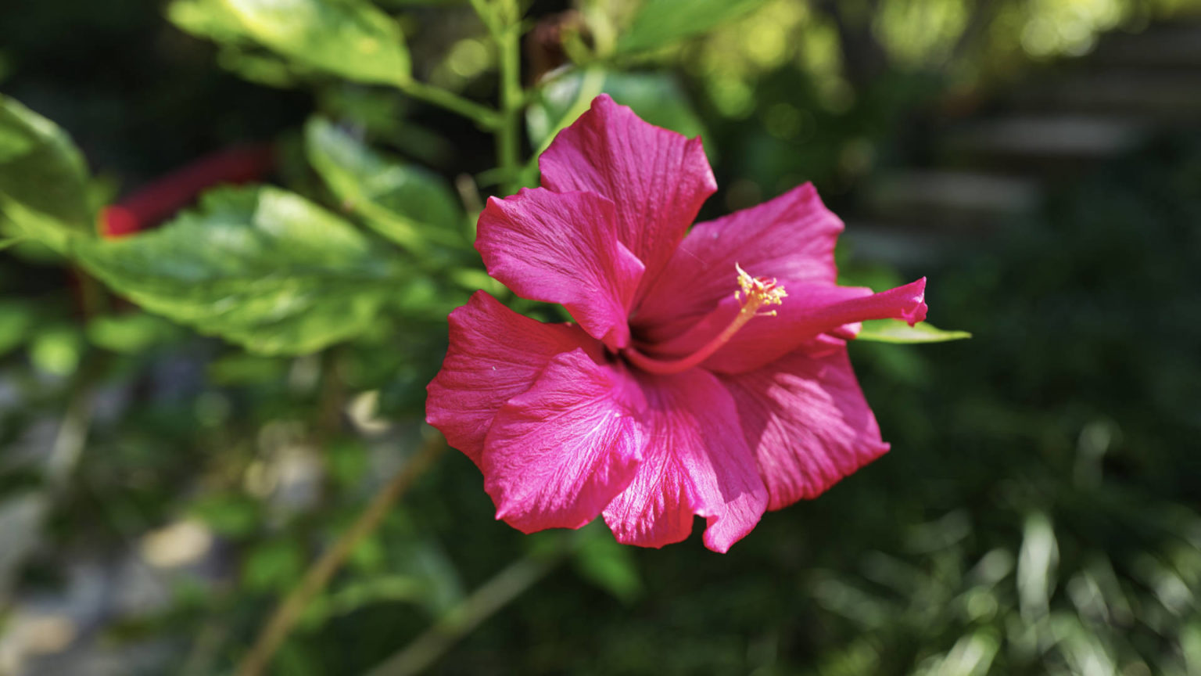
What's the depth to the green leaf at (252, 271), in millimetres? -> 241
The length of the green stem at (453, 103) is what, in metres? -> 0.029
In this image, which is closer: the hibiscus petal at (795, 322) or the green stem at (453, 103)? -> hibiscus petal
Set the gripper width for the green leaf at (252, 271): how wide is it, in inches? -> 1.7
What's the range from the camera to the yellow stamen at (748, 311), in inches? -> 8.1
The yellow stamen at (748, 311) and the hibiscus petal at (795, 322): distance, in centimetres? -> 1.1
